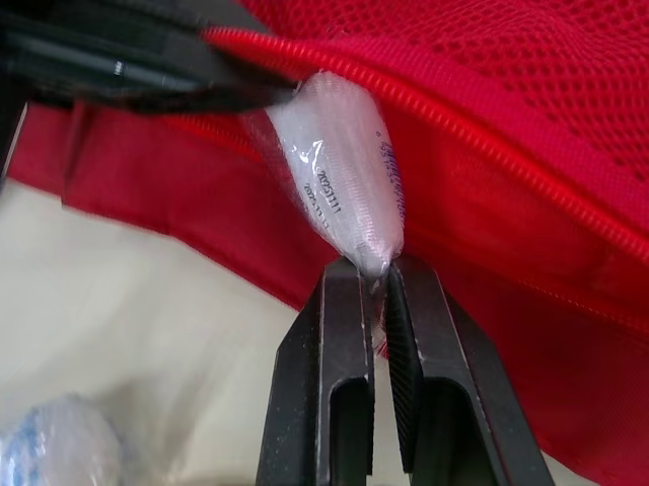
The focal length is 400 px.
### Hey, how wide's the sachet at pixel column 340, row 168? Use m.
~0.025 m

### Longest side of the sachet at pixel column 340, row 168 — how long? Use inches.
~1.6 in

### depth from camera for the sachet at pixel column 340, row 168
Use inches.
~3.2 in

